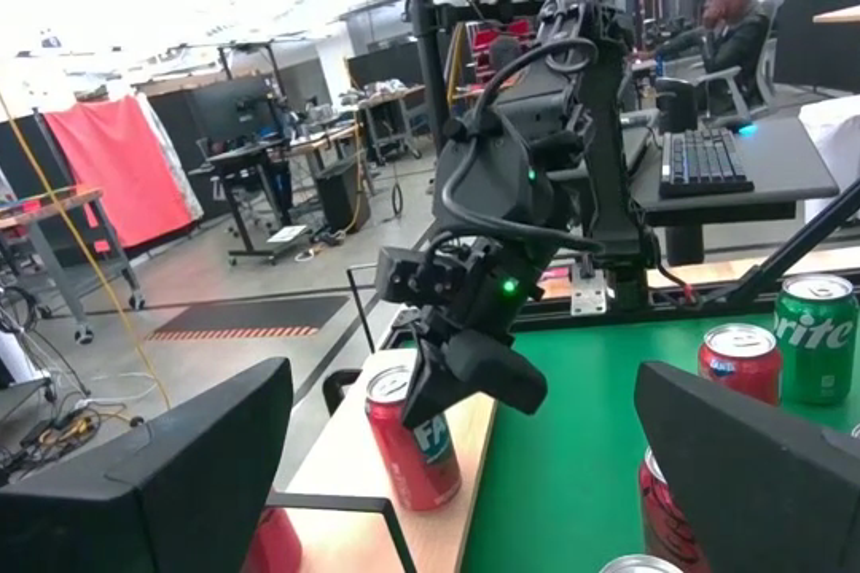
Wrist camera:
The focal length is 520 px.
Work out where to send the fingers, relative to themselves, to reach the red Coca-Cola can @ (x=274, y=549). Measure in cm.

left by 12.6 centimeters, down by 27.8 centimeters, forward by 21.7 centimeters

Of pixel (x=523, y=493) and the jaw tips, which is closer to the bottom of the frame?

pixel (x=523, y=493)

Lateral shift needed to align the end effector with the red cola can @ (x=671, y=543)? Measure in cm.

right by 16.1 centimeters

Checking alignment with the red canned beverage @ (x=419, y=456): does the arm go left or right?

left

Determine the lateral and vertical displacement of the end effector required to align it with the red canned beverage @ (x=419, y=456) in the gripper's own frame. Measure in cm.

left by 1.0 centimeters, down by 22.6 centimeters

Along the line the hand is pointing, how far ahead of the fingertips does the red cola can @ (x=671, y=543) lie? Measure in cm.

17.3 centimeters

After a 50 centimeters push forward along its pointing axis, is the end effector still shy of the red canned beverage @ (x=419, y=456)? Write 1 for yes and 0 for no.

0

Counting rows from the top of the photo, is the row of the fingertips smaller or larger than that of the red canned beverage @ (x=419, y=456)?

smaller

